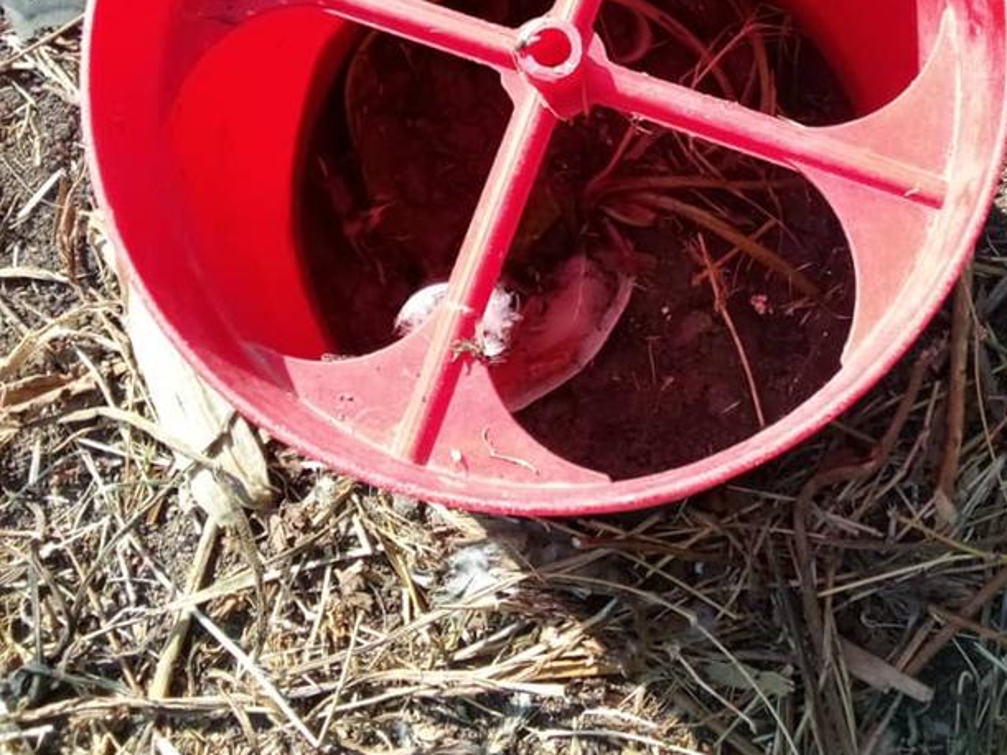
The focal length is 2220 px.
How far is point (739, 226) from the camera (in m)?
0.835
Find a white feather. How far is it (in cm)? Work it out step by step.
Location: (488, 323)
Edges: (401, 309), (515, 325)
Size in pixels = sqrt((515 - 401)^2 + (325 - 309)^2) = 115 px
True size: about 4.2 cm
Distance from the camera = focal length * true size / size in pixels = 2220 * 4.2 / 115 = 81.1 cm
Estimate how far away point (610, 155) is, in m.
0.849
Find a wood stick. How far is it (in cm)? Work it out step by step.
Location: (956, 396)
Edges: (943, 525), (969, 264)
Size in pixels = sqrt((969 - 943)^2 + (525 - 264)^2) = 262 px
True size: about 9.1 cm
Distance from the camera = focal length * true size / size in pixels = 2220 * 9.1 / 262 = 77.1 cm
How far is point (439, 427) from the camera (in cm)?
70.0
